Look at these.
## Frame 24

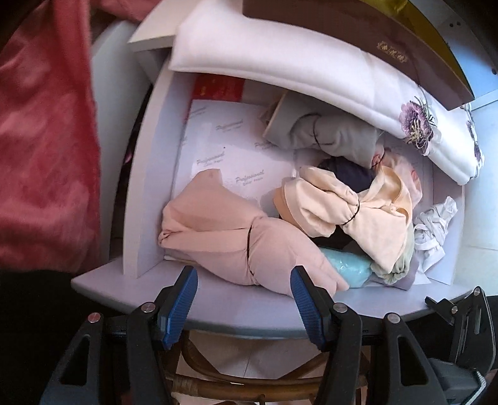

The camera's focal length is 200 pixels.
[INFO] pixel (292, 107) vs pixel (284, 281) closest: pixel (284, 281)
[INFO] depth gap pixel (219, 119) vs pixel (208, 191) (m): 0.05
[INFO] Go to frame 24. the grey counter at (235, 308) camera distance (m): 0.13
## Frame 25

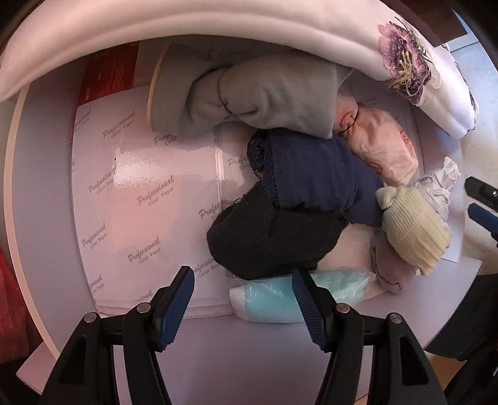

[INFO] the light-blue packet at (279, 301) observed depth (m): 0.12
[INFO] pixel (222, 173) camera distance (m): 0.15
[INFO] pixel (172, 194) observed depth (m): 0.14
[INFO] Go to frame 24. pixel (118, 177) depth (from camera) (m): 0.20
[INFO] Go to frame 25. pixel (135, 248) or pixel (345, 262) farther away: pixel (345, 262)
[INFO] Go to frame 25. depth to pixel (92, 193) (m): 0.13
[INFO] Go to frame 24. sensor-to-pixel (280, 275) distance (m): 0.14
